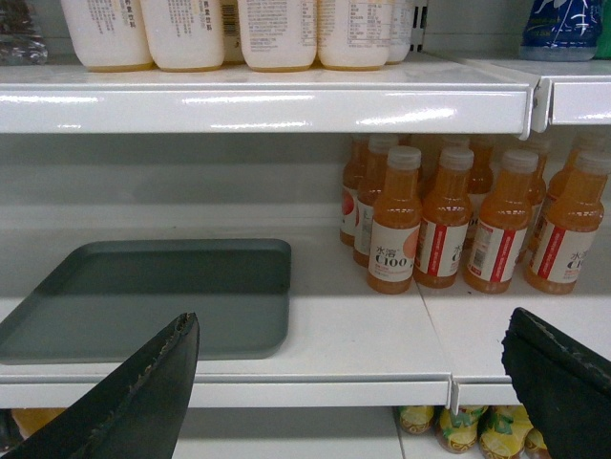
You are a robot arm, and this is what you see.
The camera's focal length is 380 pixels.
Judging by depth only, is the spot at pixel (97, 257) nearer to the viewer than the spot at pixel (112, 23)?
No.
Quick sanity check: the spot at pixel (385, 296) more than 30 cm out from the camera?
Yes.
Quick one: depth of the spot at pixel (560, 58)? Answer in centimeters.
39.6
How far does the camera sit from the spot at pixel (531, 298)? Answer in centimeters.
52.2
